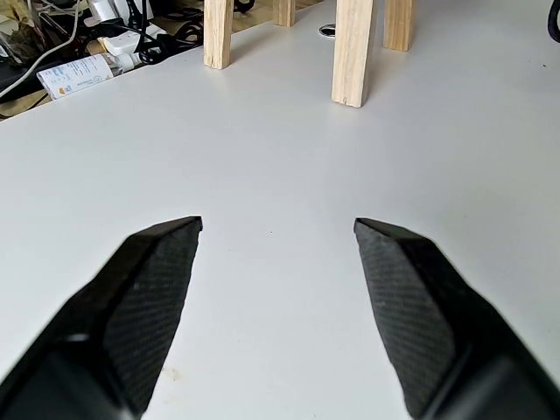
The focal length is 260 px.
| which nearer the spot at pixel x=182, y=104 vs the stool legs at x=353, y=52 | stool legs at x=353, y=52 |
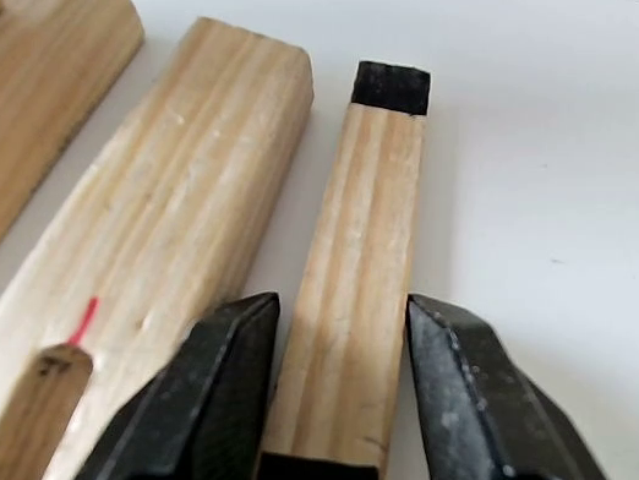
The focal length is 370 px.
| which nearer the spot at pixel x=258, y=247 vs the spot at pixel x=21, y=358 | spot at pixel x=21, y=358 |
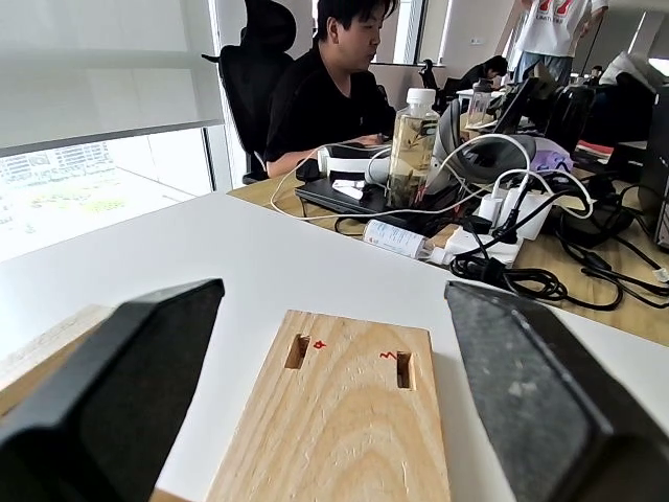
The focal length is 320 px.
| which nearer the spot at pixel x=281, y=366 vs the seat board at x=335, y=418 | seat board at x=335, y=418 |
